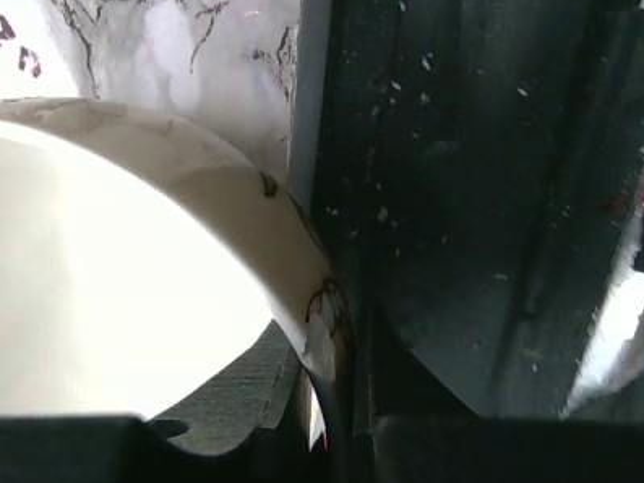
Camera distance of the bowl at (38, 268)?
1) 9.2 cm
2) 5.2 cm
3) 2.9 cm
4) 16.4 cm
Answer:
4
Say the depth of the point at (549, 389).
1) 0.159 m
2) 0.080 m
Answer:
1
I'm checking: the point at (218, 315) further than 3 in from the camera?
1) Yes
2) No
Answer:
1
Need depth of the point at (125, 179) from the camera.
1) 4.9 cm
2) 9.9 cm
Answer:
2
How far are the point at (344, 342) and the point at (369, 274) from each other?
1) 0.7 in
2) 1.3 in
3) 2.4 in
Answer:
3
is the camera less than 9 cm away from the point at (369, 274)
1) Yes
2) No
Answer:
2
